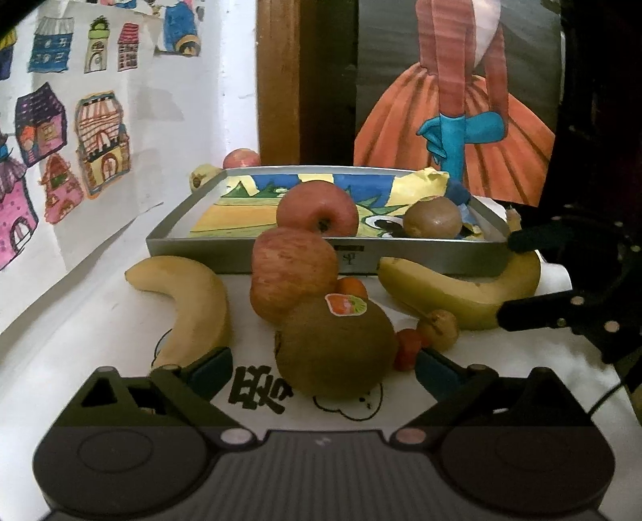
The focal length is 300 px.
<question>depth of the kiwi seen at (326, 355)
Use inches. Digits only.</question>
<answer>5.3</answer>
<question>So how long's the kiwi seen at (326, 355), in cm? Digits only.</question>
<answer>6.3</answer>
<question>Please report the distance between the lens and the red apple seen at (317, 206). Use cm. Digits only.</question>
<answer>23.1</answer>
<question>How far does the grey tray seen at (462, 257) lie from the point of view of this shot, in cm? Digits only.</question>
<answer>23.8</answer>
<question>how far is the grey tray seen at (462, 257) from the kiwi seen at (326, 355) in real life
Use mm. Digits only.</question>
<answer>166</answer>
